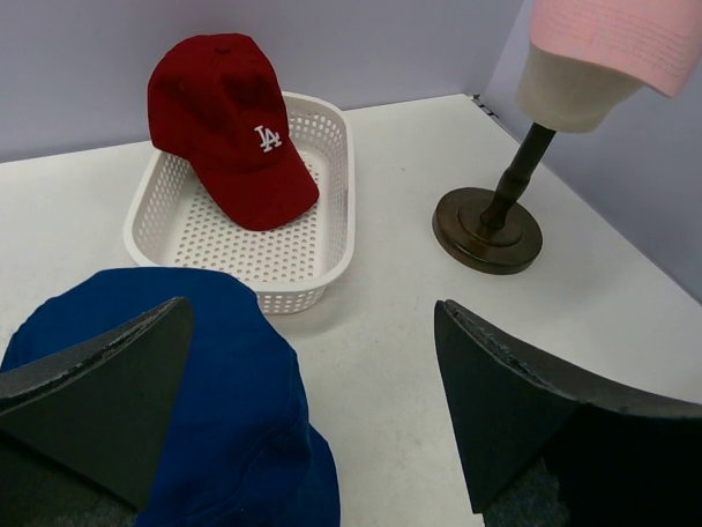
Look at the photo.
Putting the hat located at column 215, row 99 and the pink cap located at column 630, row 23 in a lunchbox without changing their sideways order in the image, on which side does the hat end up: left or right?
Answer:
left
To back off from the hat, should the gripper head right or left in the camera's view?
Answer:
right
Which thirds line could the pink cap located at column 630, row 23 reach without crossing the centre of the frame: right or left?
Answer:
right
